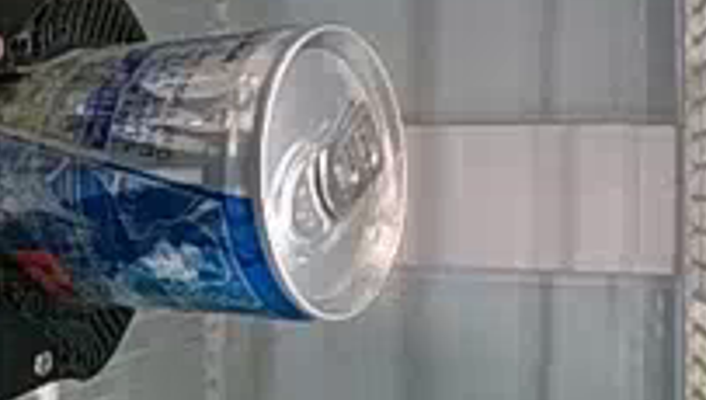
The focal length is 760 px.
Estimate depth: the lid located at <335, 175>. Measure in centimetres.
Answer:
14.1 cm.
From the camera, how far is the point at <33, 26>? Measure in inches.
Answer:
6.0 in.
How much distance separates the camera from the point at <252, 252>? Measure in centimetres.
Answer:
12.9 cm.
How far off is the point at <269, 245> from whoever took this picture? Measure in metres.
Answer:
0.128 m.
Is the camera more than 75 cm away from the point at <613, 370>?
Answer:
No.
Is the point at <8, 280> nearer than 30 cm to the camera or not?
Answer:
Yes.
